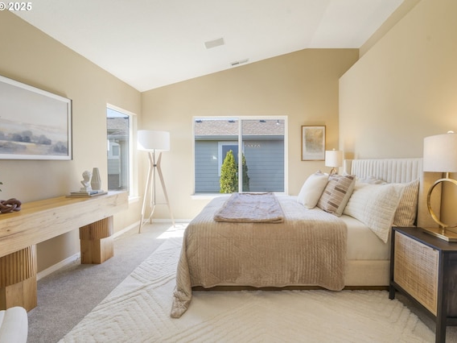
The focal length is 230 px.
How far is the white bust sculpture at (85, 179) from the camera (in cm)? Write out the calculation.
Edge pixels: (86, 170), (86, 191)
Actual size ≈ 23.9 cm
Size in pixels = 191 − 170 = 21 px
Depth = focal length × actual size / size in pixels = 230 × 23.9 / 21 = 261.8 cm
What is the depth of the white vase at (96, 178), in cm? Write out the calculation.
Edge pixels: (96, 167), (96, 190)
Actual size ≈ 27.3 cm
Size in pixels = 190 − 167 = 23 px
Depth = focal length × actual size / size in pixels = 230 × 27.3 / 23 = 273.0 cm
